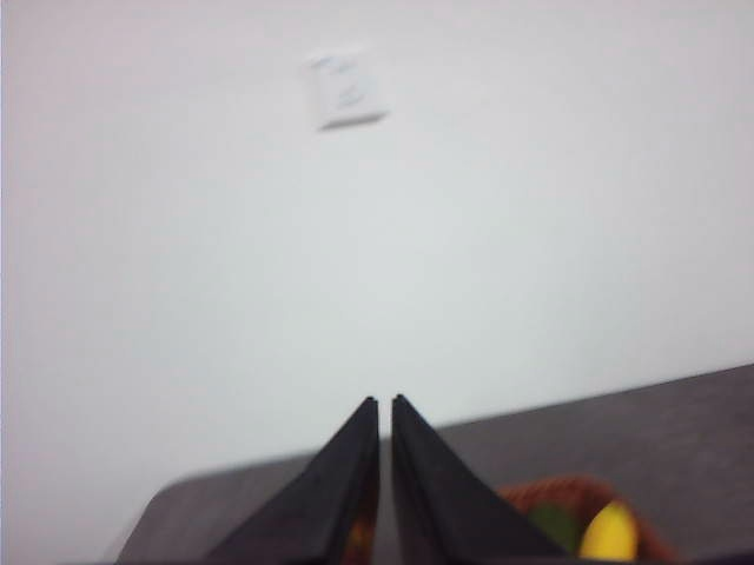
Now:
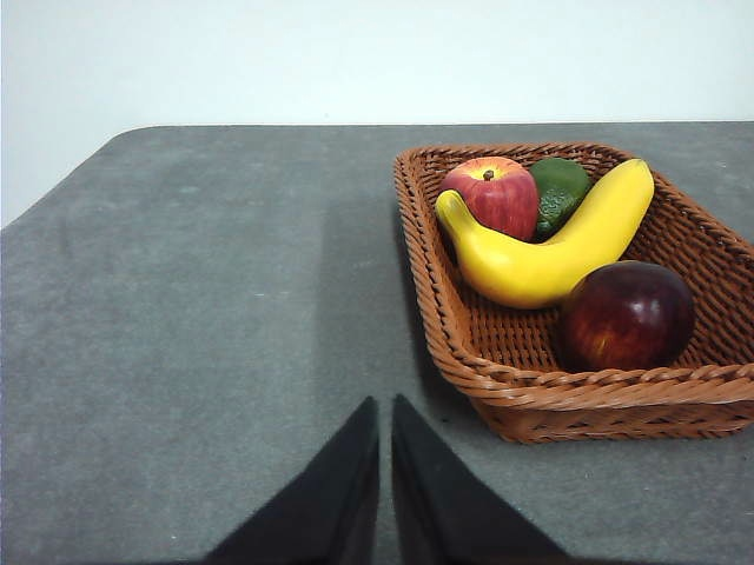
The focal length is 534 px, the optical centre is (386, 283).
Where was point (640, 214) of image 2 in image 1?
out of view
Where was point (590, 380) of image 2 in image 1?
out of view
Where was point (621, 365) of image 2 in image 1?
out of view
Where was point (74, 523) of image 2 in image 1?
out of view
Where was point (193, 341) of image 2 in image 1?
out of view
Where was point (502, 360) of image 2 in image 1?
out of view
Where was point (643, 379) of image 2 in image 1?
out of view
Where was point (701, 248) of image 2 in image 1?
out of view
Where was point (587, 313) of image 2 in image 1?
out of view
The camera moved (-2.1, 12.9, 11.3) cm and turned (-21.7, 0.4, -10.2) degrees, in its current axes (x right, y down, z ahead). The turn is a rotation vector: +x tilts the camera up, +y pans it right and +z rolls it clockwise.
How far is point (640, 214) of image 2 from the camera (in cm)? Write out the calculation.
Same point in image 1: out of view, so can't triangulate
Depth ≈ 36.1 cm
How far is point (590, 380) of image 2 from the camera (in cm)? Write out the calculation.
Same point in image 1: out of view, so can't triangulate
Depth ≈ 21.2 cm
